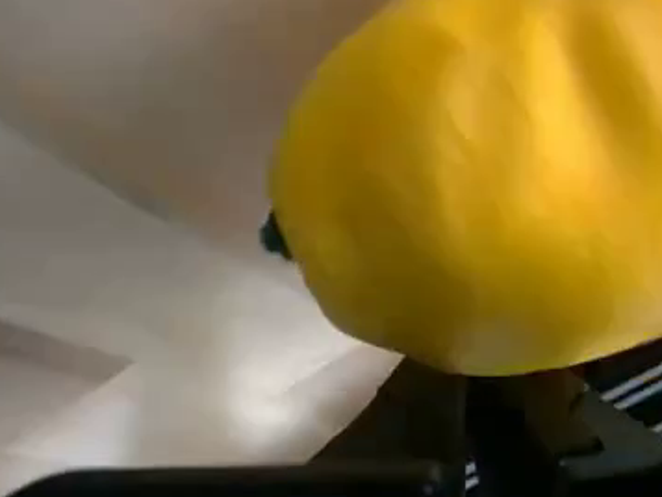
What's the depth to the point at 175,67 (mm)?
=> 87 millimeters
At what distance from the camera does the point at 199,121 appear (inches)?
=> 3.7 inches
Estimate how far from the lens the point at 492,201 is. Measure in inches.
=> 2.6 inches
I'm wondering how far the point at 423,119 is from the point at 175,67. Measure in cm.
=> 3.9 centimeters
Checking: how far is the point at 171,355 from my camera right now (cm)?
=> 13.9 centimeters
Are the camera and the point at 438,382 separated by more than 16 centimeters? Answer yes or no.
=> no
